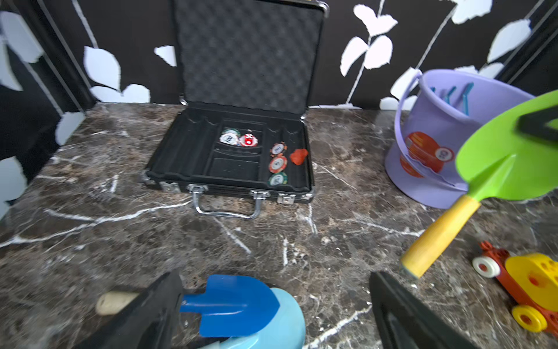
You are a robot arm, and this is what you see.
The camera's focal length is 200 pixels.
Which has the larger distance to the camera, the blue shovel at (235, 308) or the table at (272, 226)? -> The table.
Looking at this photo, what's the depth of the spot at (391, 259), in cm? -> 31.1 centimeters.
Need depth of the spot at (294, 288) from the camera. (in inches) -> 10.7 inches.
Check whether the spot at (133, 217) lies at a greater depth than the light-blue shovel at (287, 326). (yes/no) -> Yes.
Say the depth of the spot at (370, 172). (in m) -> 0.434 meters.
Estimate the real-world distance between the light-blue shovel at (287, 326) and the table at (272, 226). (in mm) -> 128 millimeters.
